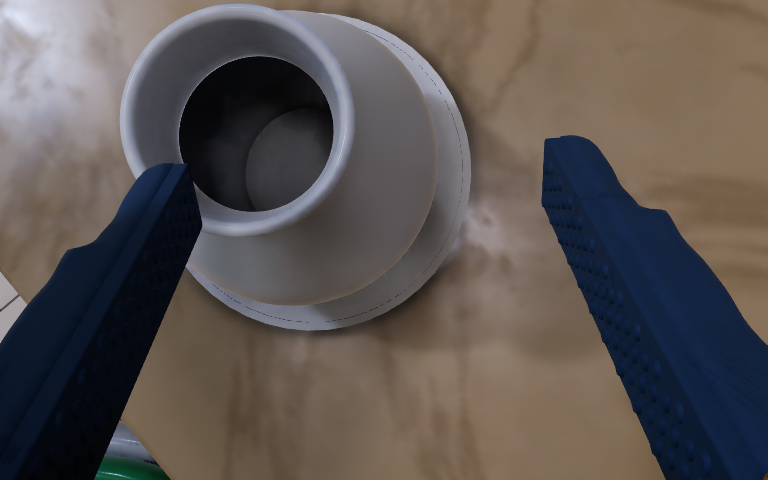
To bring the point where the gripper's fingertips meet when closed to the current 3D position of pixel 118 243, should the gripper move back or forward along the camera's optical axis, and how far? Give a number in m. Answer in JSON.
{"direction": "back", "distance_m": 0.037}

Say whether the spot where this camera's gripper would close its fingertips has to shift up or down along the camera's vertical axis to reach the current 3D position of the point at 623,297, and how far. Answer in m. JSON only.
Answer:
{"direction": "down", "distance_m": 0.022}

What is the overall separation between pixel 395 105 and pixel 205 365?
21.4cm

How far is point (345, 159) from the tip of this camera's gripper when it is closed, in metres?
0.058

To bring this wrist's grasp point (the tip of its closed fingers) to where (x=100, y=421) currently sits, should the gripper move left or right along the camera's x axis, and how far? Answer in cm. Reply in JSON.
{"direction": "left", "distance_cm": 3.9}

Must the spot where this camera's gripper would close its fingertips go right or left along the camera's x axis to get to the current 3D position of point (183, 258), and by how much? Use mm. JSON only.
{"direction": "left", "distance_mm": 40}

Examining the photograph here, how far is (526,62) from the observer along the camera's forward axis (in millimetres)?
417

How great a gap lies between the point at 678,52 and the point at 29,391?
40.6cm

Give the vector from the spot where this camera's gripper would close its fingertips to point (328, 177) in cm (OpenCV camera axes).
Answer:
(-1.4, -0.6, 5.6)

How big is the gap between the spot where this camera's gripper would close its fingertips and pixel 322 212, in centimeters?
9.7

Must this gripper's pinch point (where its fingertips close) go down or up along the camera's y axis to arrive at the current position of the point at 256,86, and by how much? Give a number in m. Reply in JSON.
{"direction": "up", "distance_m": 0.068}

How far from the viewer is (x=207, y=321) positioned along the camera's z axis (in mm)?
422

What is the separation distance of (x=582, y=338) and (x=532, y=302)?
36 millimetres

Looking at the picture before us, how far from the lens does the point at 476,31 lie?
0.418m

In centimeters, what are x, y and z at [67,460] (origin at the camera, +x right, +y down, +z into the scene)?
(-4.3, 3.0, 9.7)

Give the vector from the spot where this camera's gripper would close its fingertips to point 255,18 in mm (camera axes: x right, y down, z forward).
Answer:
(-37, -57, 58)

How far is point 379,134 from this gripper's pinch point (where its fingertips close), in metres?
0.112

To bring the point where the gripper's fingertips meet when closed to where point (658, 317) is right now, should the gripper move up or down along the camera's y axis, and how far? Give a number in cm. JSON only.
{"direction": "down", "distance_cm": 2.5}

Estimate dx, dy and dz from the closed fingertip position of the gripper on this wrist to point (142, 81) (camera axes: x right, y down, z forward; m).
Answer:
(-0.073, -0.037, 0.060)

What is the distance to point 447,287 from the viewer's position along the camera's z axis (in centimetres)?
41.8
